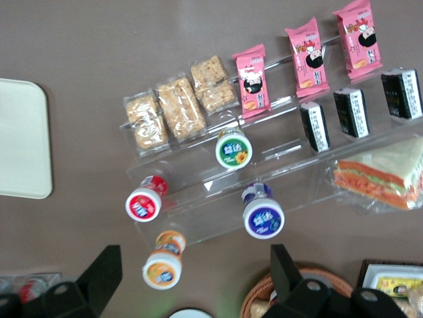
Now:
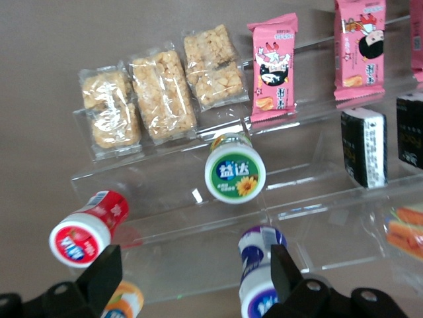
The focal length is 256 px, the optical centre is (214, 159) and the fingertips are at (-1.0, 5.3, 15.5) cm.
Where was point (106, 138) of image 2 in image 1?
[146, 141]
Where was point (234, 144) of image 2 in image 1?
[231, 133]
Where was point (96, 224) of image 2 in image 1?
[153, 193]
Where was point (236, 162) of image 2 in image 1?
[233, 143]
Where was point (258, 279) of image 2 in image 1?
[252, 205]
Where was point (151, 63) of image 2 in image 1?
[171, 87]
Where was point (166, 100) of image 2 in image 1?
[184, 111]
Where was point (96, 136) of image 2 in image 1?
[139, 141]
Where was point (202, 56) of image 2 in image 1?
[204, 79]
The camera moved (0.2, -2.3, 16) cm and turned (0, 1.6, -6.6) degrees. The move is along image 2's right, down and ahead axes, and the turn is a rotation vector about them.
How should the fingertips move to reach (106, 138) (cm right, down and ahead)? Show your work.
In image 1: (146, 141)
Lens distortion: small
With the camera's turn undone = (146, 141) rotated by (0, -1.6, 6.6) degrees = (141, 133)
Disparity in x = 141 - 106 = 35 px
Pixels from centre = 141 - 214 = -73 px
Depth = (focal length * move right - pixels from centre * move ahead) / disparity = (256 * 0.2 - (-73) * 16) / 35 = (51.2 - (-1168)) / 35 = 1219.2 / 35 = 34.8 cm
Right of the camera = (x - centre x) * depth / focal length = (106 - 214) * 34.8 / 256 = -14.7 cm
Down from the camera = (y - centre y) * depth / focal length = (138 - 159) * 34.8 / 256 = -2.9 cm
Offset = (right, down, depth) - fingertips = (-14.7, -2.9, 34.8) - (-1.0, 5.3, 15.5) = (-13.7, -8.2, 19.3) cm
Between the fingers? no
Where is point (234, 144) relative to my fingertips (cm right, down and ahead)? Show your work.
In image 1: (231, 133)
Lens distortion: small
With the camera's turn undone = (231, 133) rotated by (0, -1.6, 6.6) degrees = (227, 135)
Disparity in y = 135 - 144 = -9 px, too small to triangulate
Estimated depth: about 23.5 cm
Right of the camera = (x - centre x) * depth / focal length = (234 - 214) * 23.5 / 256 = 1.8 cm
Down from the camera = (y - centre y) * depth / focal length = (144 - 159) * 23.5 / 256 = -1.4 cm
Offset = (right, down, depth) - fingertips = (1.8, -1.4, 23.5) - (-1.0, 5.3, 15.5) = (2.8, -6.7, 8.0) cm
Between the fingers? no
